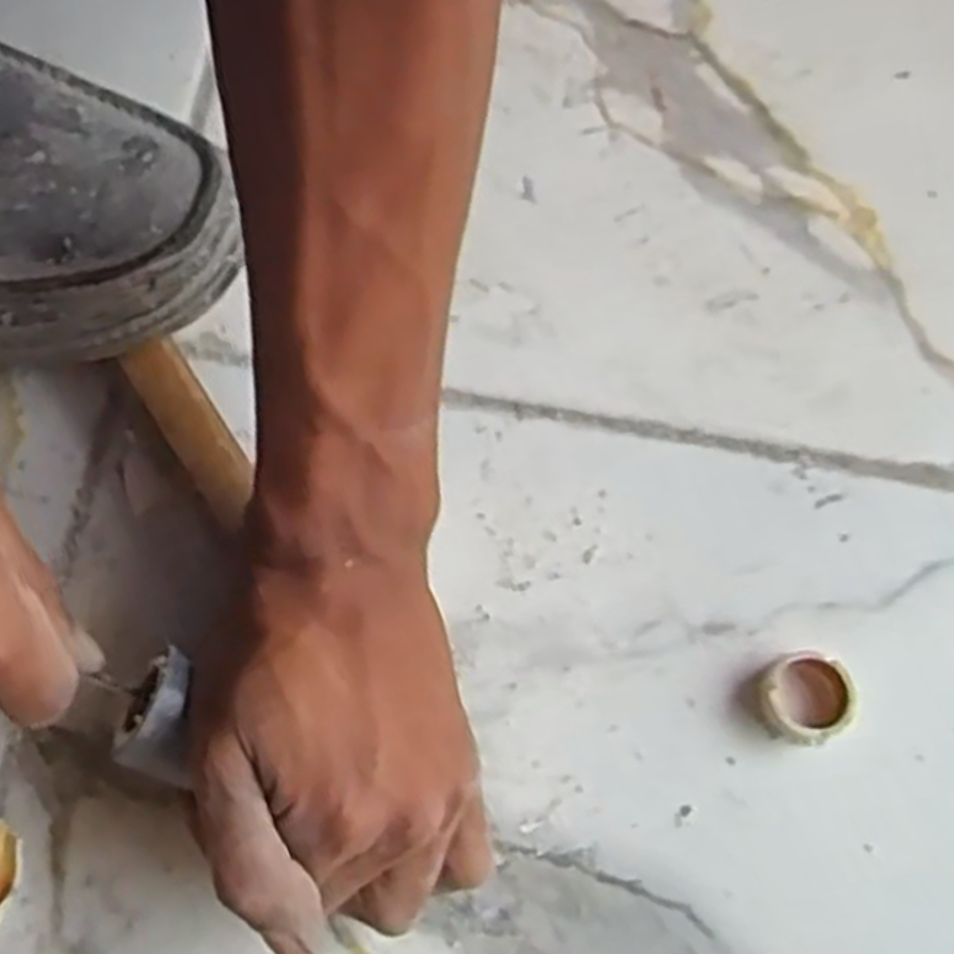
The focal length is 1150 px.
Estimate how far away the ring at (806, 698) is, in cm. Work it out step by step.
Edges: (756, 695), (857, 695)
Real span ≈ 3.1 cm
Apparent span = 857 - 756 = 101 px
Depth = focal length * real span / apparent span = 1150 * 3.1 / 101 = 35.3 cm
